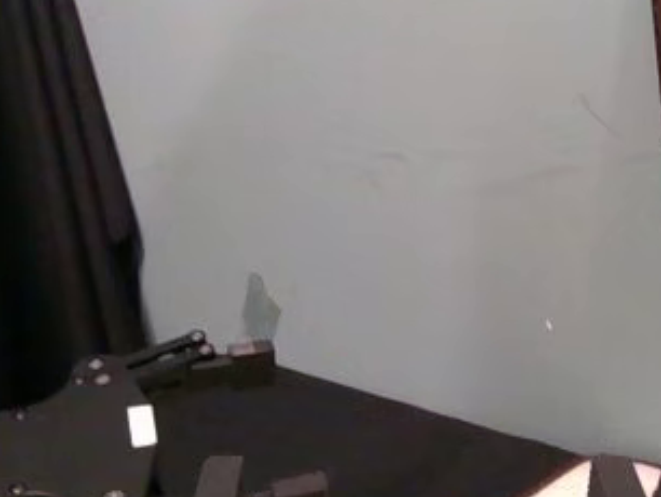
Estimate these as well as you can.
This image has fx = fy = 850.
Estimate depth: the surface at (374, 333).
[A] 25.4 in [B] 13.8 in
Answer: A
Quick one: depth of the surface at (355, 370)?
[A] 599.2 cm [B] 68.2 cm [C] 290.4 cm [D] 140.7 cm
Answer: B
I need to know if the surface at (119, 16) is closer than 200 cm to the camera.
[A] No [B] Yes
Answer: B
